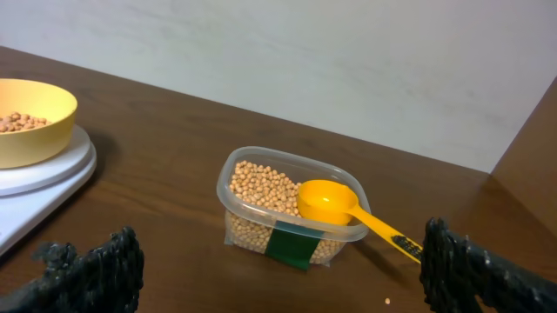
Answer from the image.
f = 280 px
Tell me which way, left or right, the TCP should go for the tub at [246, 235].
left
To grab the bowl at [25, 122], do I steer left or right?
left
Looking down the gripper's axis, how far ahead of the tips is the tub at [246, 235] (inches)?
5.9 inches
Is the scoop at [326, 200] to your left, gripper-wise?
no
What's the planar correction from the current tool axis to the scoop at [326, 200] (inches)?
right: 2.2 inches; down: 4.2 inches
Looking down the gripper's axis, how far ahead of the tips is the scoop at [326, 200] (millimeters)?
197 millimeters
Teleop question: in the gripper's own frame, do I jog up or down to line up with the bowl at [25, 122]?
down
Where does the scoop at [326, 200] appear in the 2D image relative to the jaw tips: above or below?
above
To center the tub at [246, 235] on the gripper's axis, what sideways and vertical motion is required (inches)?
left: 1.2 inches; down: 4.6 inches
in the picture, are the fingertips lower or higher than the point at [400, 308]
higher
